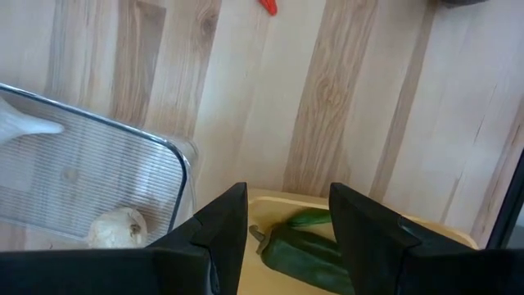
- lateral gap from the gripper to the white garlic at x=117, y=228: left: 127 mm
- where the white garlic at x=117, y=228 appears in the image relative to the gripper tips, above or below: below
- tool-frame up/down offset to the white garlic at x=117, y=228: down: 74 mm
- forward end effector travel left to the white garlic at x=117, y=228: 79 mm
